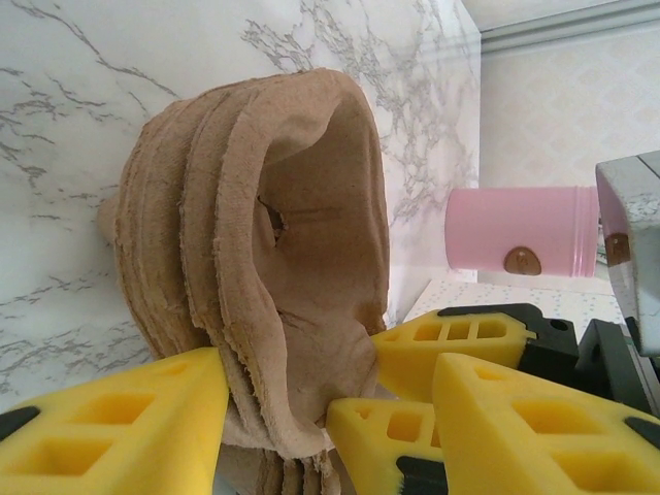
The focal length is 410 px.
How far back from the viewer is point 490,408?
0.066m

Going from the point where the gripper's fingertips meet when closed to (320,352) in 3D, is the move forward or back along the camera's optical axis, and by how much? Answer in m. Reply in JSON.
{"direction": "forward", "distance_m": 0.044}

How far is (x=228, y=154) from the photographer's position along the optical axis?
3.26 inches

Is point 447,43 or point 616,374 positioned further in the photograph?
point 447,43

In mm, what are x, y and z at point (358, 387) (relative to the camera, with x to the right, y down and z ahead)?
(10, 50, 142)

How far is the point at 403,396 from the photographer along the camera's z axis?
0.540ft

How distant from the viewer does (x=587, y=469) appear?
0.058 m

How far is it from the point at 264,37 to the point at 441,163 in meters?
0.315

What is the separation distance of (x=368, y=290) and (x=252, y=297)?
90mm

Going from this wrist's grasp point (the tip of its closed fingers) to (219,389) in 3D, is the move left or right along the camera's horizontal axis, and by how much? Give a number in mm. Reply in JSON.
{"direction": "left", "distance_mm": 25}

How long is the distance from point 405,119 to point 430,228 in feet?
0.426

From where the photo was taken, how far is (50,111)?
0.114m

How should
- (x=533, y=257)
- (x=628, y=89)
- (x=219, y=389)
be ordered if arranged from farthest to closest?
(x=628, y=89) > (x=533, y=257) > (x=219, y=389)

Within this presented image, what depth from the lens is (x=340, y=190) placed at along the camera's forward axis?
152mm

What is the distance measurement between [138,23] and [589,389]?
19.1 centimetres

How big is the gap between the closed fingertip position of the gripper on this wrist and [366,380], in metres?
0.059

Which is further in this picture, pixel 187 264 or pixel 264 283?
pixel 264 283

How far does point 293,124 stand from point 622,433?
91 millimetres

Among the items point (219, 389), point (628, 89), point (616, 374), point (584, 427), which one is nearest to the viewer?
point (584, 427)

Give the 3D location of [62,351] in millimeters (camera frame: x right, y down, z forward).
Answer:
(-80, 32, 120)

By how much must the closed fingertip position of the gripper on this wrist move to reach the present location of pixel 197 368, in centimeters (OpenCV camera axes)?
(-2.7, -0.6, -1.6)

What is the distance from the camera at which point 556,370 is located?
5.35 inches

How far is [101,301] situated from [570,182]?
28.15 inches

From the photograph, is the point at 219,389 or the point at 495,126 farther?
the point at 495,126

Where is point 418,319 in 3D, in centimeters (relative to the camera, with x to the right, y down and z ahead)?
(3.7, 3.0, 16.6)

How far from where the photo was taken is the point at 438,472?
0.102 m

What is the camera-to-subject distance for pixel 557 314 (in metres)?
0.345
